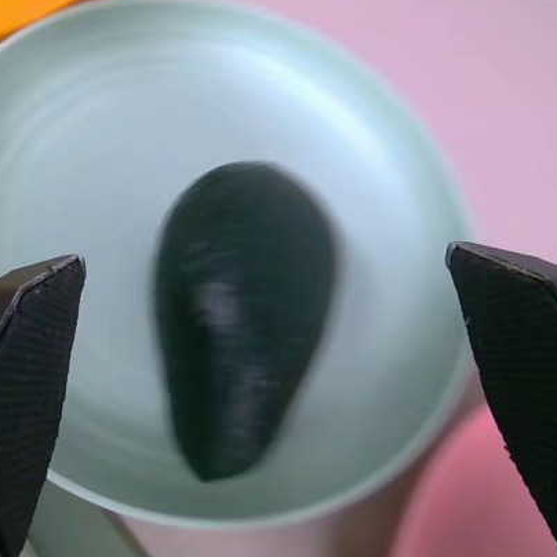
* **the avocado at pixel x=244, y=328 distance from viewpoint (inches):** 5.5
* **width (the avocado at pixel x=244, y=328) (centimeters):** 4.8
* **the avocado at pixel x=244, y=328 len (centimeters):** 8.8
